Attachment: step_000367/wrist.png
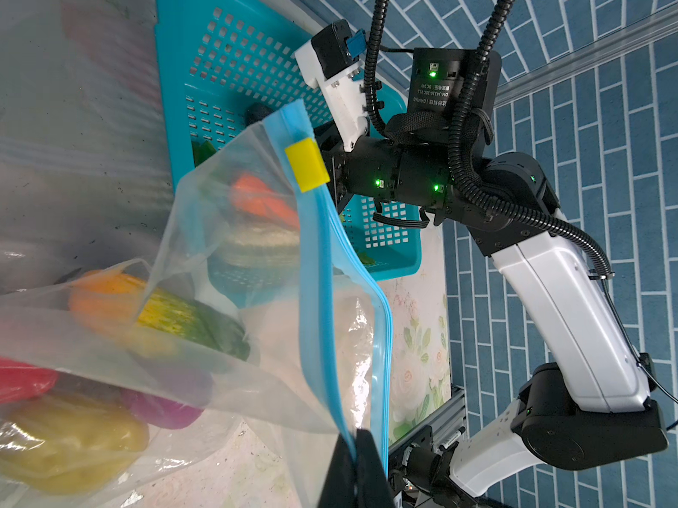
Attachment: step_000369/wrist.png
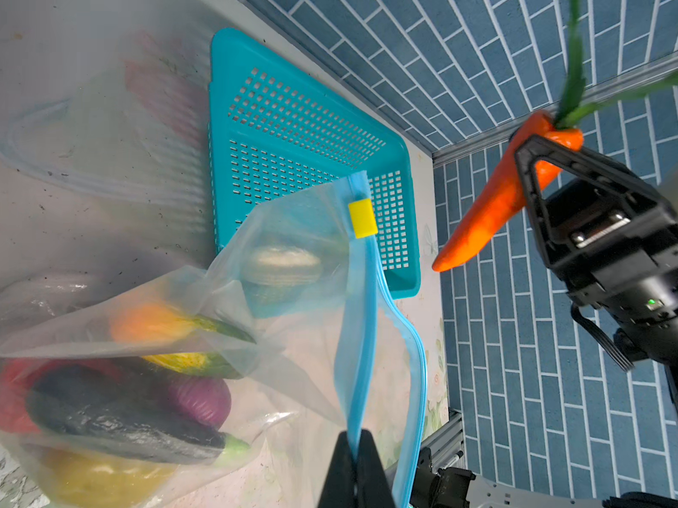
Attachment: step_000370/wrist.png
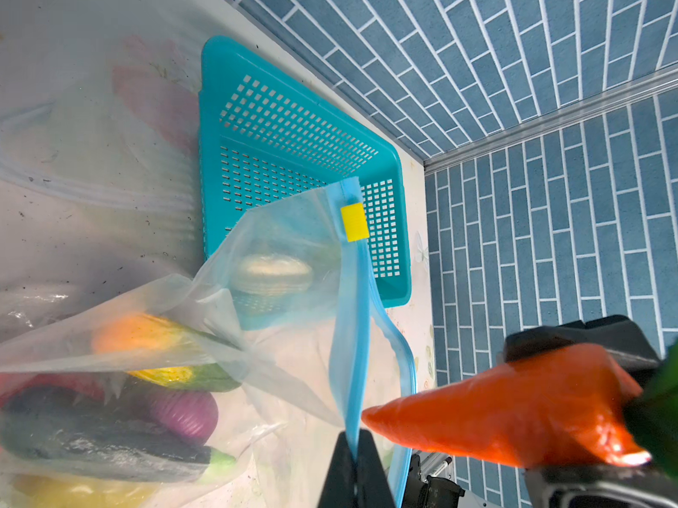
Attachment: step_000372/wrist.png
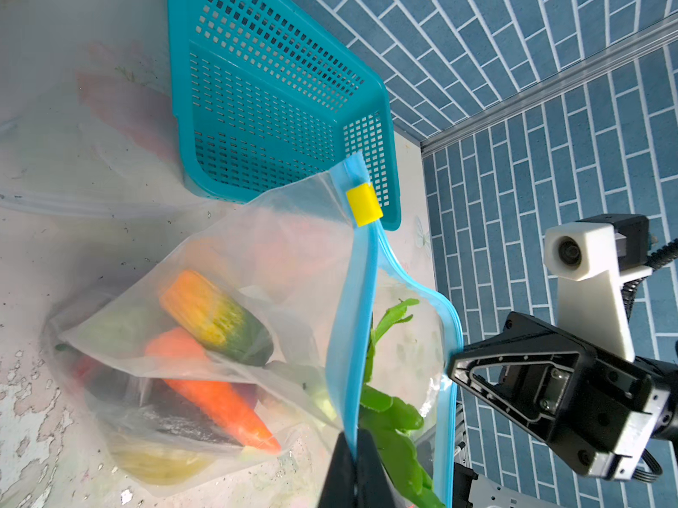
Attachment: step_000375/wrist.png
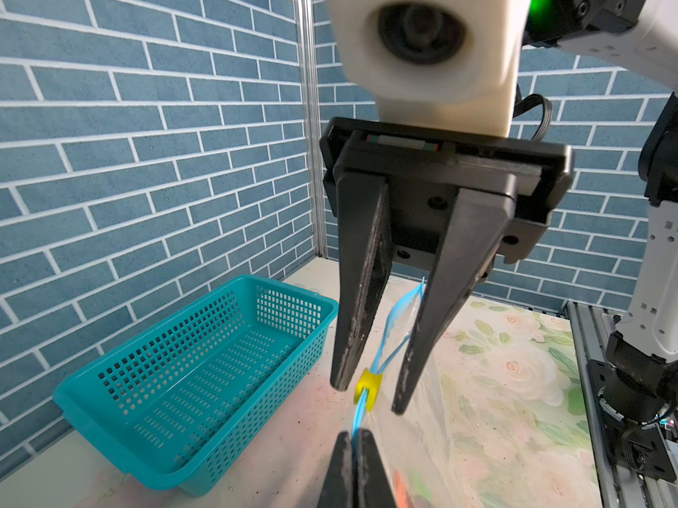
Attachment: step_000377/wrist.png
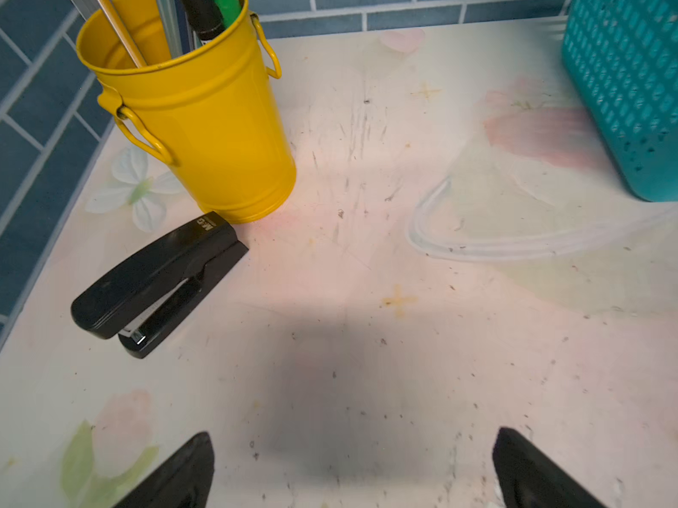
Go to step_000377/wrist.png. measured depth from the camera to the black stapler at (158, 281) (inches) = 7.3
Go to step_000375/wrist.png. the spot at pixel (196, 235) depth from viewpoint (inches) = 23.9
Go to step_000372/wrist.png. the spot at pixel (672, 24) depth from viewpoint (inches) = 21.1
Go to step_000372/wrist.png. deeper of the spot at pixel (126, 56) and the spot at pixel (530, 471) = spot at pixel (530, 471)
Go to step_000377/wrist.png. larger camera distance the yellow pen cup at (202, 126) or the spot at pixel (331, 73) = spot at pixel (331, 73)
